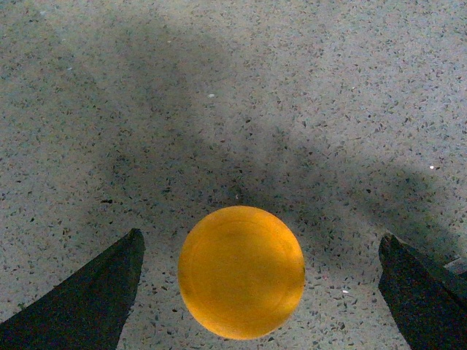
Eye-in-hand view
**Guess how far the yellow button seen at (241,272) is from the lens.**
Maybe 8.4 cm.

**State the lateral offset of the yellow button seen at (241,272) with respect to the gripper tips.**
0.6 cm to the left or so.

